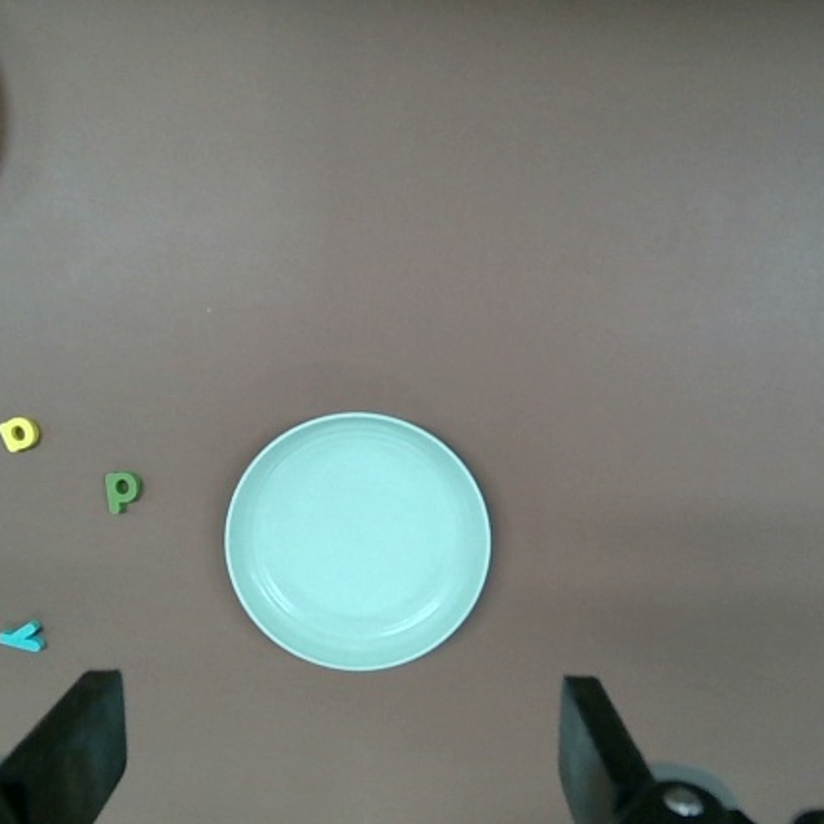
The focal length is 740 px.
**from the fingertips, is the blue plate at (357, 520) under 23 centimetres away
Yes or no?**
no

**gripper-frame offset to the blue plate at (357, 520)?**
left: 1.6 centimetres / down: 6.2 centimetres / forward: 40.4 centimetres

